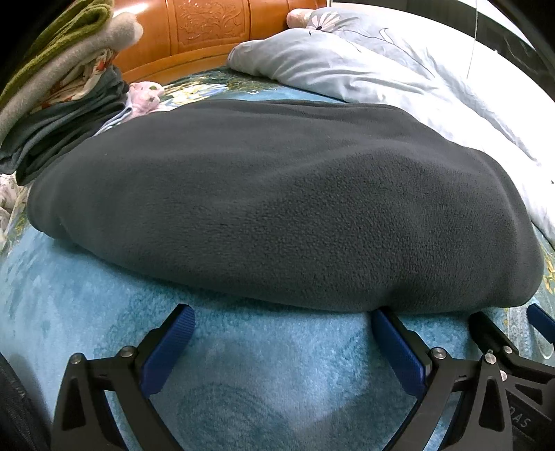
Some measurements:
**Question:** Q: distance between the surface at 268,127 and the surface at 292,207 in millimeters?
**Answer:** around 94 mm

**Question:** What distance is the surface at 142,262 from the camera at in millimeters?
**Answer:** around 103 mm

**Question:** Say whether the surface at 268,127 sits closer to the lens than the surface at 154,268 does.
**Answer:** no

